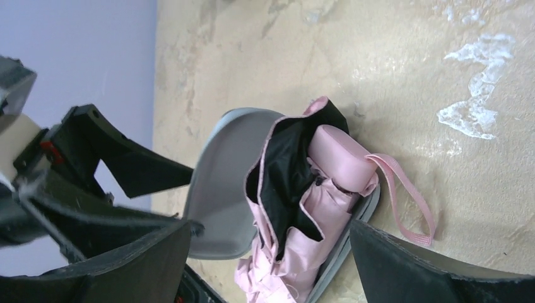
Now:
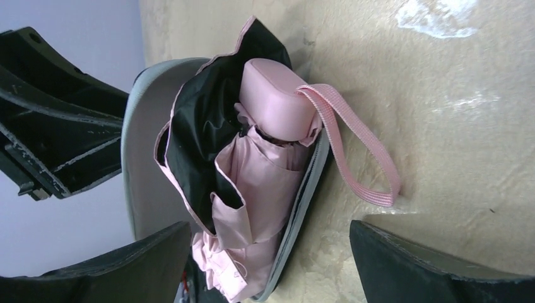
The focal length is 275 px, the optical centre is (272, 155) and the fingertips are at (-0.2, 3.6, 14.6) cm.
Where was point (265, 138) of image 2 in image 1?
[338, 189]
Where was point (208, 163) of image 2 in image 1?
[292, 203]
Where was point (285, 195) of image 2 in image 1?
[338, 232]
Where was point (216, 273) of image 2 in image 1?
[263, 295]
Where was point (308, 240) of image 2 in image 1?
[344, 270]
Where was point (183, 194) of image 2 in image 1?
[272, 226]
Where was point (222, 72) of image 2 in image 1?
[302, 134]
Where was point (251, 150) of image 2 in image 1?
[323, 196]
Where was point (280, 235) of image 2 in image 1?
[322, 265]
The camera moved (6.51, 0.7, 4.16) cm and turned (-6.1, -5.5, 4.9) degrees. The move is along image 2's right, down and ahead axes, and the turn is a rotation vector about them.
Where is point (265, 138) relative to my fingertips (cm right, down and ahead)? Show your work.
Same point in image 1: (338, 189)
Lens distortion: small
Corrected for the turn = (338, 189) rotated by (6.1, 5.5, -4.9) degrees = (368, 153)
Disparity in x = 368 − 265 = 103 px
Pixels from centre = 368 − 272 = 96 px
Depth = (focal length × move right − pixels from centre × move ahead) / disparity = (275 × 6.51 − 96 × 4.16) / 103 = (1790.25 − 399.36) / 103 = 1390.89 / 103 = 13.5 cm
Right of the camera = (x − centre x) × depth / focal length = (265 − 272) × 13.5 / 275 = -0.3 cm
Down from the camera = (y − centre y) × depth / focal length = (138 − 155) × 13.5 / 275 = -0.8 cm
From the fingertips = (right, down, depth) − fingertips = (-0.3, -0.8, 13.5) − (-0.2, 3.6, 14.6) = (-0.1, -4.4, -1.1) cm
Between the fingers? no
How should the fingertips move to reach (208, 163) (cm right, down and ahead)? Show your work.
Same point in image 1: (292, 203)
Lens distortion: small
Corrected for the turn = (292, 203) rotated by (6.1, 5.5, -4.9) degrees = (321, 171)
Disparity in x = 321 − 208 = 113 px
Pixels from centre = 321 − 272 = 49 px
Depth = (focal length × move right − pixels from centre × move ahead) / disparity = (275 × 6.51 − 49 × 4.16) / 113 = (1790.25 − 203.84) / 113 = 1586.41 / 113 = 14.0 cm
Right of the camera = (x − centre x) × depth / focal length = (208 − 272) × 14.0 / 275 = -3.3 cm
Down from the camera = (y − centre y) × depth / focal length = (163 − 155) × 14.0 / 275 = 0.4 cm
From the fingertips = (right, down, depth) − fingertips = (-3.3, 0.4, 14.0) − (-0.2, 3.6, 14.6) = (-3.1, -3.2, -0.6) cm
Between the fingers? no
